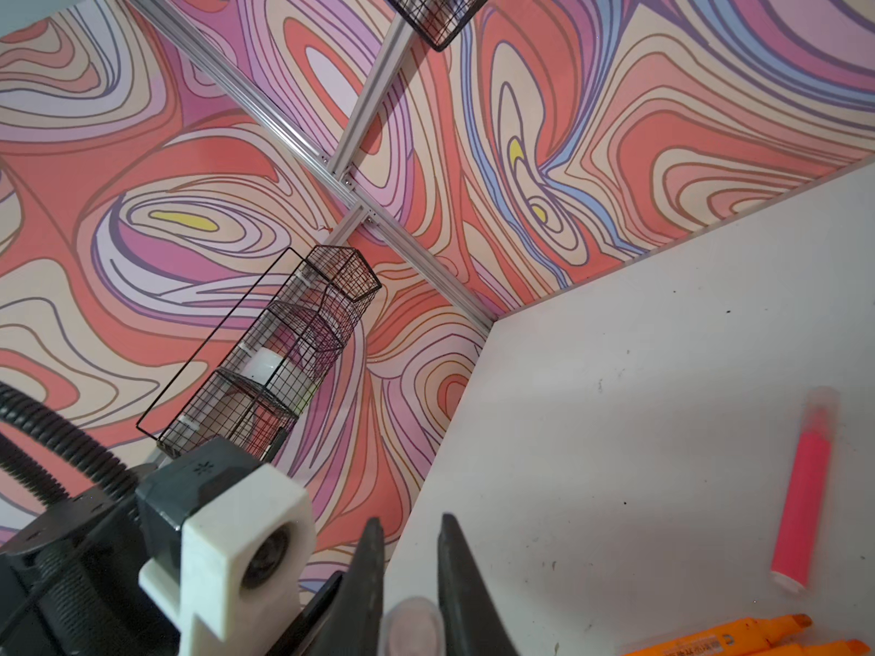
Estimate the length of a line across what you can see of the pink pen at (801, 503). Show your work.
Physical span ≈ 14.0 cm
Edges: (786, 588), (824, 387)
Span in pixels = √((824 - 786)² + (588 - 387)²) = 205 px
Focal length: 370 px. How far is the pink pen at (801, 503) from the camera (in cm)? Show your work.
Depth = focal length · physical span / span in pixels = 370 · 14.0 / 205 = 25.3 cm
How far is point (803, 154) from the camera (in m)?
0.400
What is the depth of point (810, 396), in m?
0.277
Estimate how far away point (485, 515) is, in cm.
47.5
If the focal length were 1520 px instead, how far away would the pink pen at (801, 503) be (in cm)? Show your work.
Depth = focal length · physical span / span in pixels = 1520 · 14.0 / 205 = 103.8 cm
